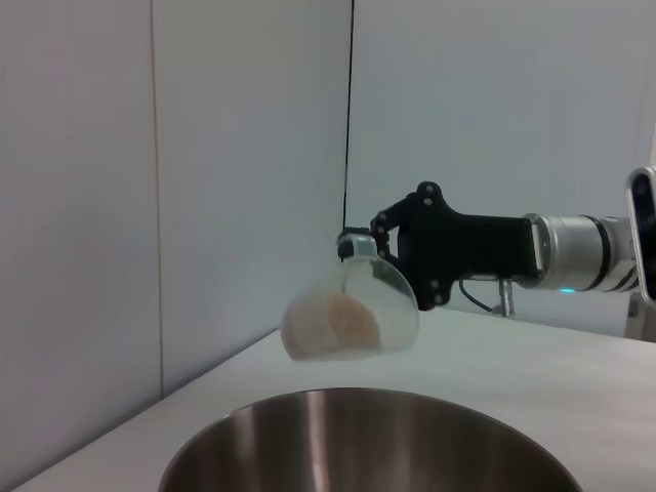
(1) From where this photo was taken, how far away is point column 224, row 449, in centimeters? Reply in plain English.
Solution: The depth of point column 224, row 449 is 38.3cm.
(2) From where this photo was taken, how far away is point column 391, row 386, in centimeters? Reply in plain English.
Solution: The depth of point column 391, row 386 is 64.9cm.
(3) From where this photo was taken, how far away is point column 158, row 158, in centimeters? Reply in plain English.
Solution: The depth of point column 158, row 158 is 57.5cm.
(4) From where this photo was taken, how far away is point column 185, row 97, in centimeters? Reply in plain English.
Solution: The depth of point column 185, row 97 is 59.6cm.
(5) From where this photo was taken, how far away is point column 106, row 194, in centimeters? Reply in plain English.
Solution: The depth of point column 106, row 194 is 52.5cm.
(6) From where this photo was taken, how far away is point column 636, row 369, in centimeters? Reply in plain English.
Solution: The depth of point column 636, row 369 is 71.0cm.
